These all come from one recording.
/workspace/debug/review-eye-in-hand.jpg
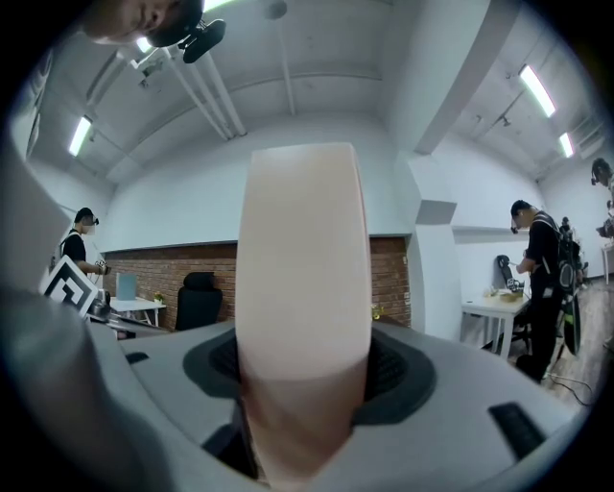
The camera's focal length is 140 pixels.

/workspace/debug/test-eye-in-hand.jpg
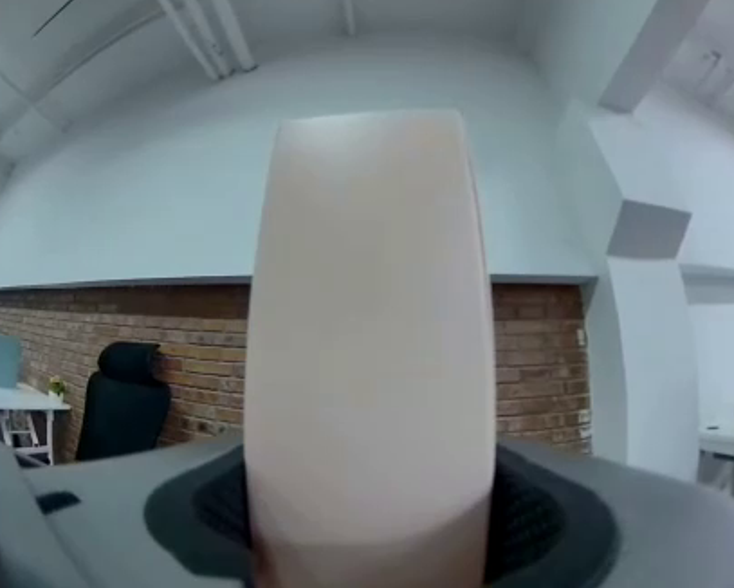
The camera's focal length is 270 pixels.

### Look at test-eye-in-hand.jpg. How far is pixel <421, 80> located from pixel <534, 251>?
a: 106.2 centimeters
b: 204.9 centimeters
a: 106.2 centimeters

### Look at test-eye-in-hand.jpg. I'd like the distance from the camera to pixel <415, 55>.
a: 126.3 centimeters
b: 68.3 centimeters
a: 126.3 centimeters

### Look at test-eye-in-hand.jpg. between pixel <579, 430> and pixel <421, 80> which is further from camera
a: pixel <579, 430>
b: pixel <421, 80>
b: pixel <421, 80>

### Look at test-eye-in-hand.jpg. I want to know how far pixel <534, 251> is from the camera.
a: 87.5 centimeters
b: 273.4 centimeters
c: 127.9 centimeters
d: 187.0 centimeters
a: 87.5 centimeters

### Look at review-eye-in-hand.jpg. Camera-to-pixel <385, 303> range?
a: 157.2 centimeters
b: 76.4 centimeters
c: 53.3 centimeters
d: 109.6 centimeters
d: 109.6 centimeters

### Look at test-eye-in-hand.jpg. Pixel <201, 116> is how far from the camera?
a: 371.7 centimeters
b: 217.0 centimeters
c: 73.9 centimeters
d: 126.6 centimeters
d: 126.6 centimeters

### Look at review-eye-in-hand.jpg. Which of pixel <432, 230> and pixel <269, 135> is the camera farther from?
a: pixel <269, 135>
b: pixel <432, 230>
a: pixel <269, 135>

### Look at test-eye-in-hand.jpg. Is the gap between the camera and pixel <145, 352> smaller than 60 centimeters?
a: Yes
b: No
b: No

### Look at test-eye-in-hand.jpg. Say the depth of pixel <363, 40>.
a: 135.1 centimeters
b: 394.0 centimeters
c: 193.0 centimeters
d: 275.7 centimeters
a: 135.1 centimeters

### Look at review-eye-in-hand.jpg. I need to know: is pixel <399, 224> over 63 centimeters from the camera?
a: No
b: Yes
b: Yes

